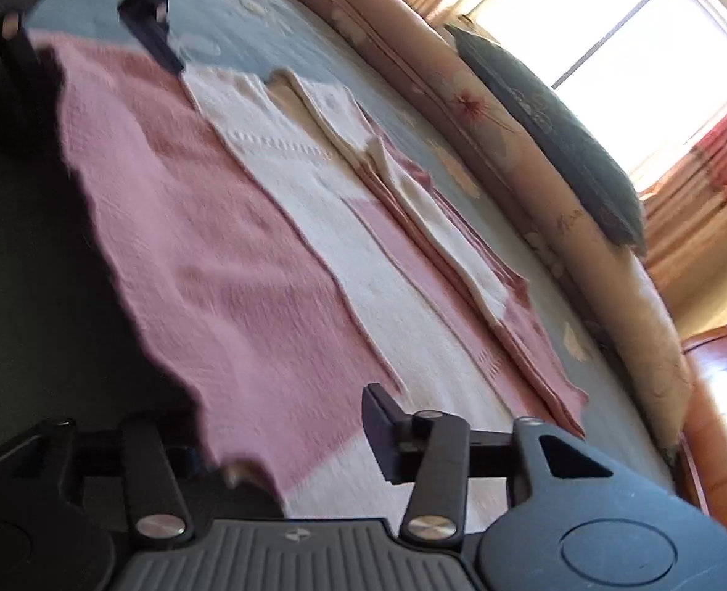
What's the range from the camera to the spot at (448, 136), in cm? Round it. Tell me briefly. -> Approximately 100 cm.
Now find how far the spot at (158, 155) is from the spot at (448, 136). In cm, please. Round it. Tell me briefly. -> Close to 88 cm.
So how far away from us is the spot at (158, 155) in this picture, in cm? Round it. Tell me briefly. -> Roughly 22 cm from the viewpoint.
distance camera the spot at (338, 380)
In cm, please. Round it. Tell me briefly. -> 22 cm, roughly.
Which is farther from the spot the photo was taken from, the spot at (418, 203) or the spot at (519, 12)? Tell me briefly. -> The spot at (519, 12) is deeper.
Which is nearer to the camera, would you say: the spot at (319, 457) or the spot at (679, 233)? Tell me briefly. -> The spot at (319, 457), it seems.
